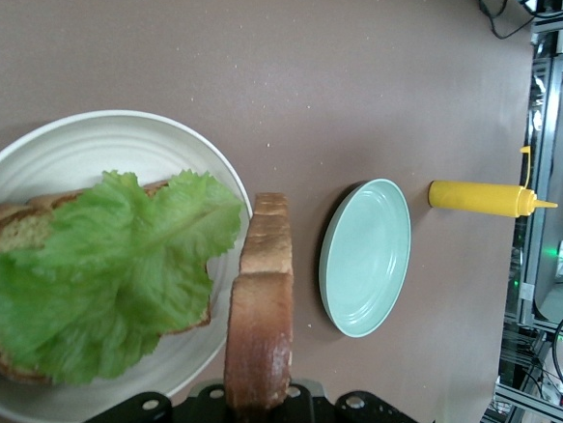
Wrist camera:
**Question:** Would you say the bottom bread slice at 4,229 or the spot at pixel 373,318 is farther from the camera?
1) the bottom bread slice at 4,229 2) the spot at pixel 373,318
**Answer:** 2

**Question:** What's the depth to the lettuce at 110,266?
1) 154 millimeters 2) 218 millimeters
**Answer:** 2

**Question:** Estimate the distance between the camera and the plate at 90,140.
1) 108 millimeters 2) 158 millimeters 3) 231 millimeters
**Answer:** 3

**Question:** What's the distance from my viewpoint to the spot at pixel 35,324?
1) 136 millimeters 2) 199 millimeters
**Answer:** 2

**Question:** Tell which is farther away: the spot at pixel 73,373 or the spot at pixel 432,163.
1) the spot at pixel 73,373 2) the spot at pixel 432,163
**Answer:** 2

**Question:** Determine whether the spot at pixel 59,8 is positioned at a distance of less than 500 millimeters from the camera.
1) No 2) Yes
**Answer:** 2

